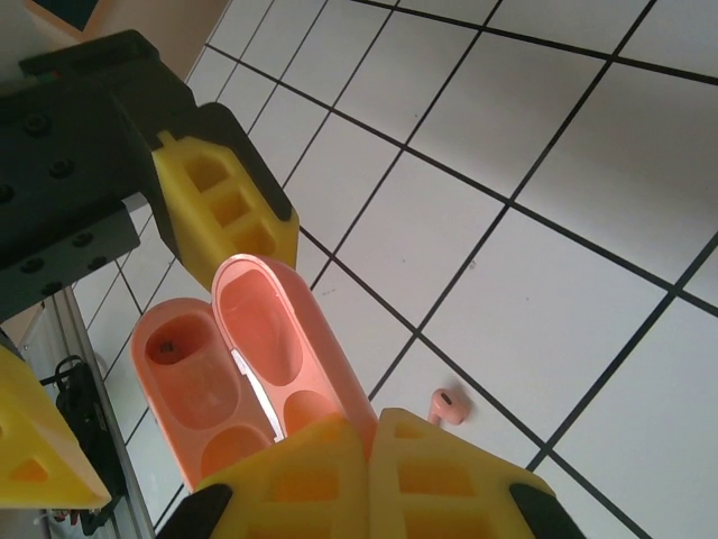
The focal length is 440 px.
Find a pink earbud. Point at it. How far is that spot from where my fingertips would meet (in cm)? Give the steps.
Where the fingertips would meet: at (368, 437), depth: about 9.3 cm
Pink earbud: at (447, 407), depth: about 25.1 cm
Forward = object depth - fingertip depth = 25.1 - 9.3 = 15.8 cm
Right of the fingertips: about 4.8 cm
Down from the fingertips: about 4.1 cm
Straight-line distance = sqrt(forward^2 + right^2 + down^2) = sqrt(15.8^2 + 4.8^2 + 4.1^2) = 17.0 cm
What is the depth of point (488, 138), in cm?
29.3
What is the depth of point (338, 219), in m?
0.357
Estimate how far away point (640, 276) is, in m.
0.220
